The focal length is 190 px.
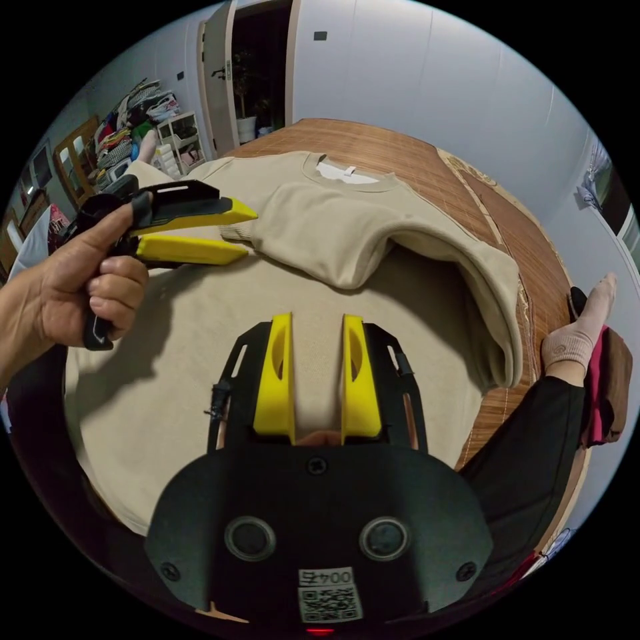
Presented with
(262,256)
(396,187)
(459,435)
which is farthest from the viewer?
(396,187)

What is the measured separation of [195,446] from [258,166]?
1.707ft

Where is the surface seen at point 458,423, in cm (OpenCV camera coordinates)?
(14.2, 9.9, 14.6)

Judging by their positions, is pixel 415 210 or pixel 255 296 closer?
pixel 255 296

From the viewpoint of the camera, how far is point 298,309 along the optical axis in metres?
0.19

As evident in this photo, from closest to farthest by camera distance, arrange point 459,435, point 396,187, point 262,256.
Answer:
point 459,435 < point 262,256 < point 396,187

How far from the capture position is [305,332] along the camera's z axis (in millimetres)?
180

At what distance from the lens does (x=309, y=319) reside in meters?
0.18

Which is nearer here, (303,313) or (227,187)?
(303,313)

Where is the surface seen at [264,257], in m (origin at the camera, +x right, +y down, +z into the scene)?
(-0.069, -0.084, 0.215)

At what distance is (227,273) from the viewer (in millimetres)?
202

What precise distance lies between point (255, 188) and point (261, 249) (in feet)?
0.63

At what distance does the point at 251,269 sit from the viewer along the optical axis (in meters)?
0.21

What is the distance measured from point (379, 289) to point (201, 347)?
7.83 inches

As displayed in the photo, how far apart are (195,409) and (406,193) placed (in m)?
0.49

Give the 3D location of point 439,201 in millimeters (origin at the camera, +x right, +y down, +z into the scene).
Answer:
(284, -299, 334)

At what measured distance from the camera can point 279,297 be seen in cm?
19.4

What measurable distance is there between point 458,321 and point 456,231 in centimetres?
21.0

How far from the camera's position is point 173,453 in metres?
0.12

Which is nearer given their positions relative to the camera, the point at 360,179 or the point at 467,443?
the point at 467,443

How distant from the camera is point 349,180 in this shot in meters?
0.32

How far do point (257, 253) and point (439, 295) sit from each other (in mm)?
233

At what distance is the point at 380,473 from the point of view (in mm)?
43
